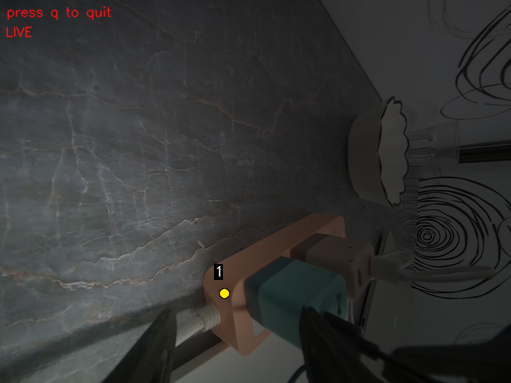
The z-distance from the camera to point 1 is thirteen centimetres.
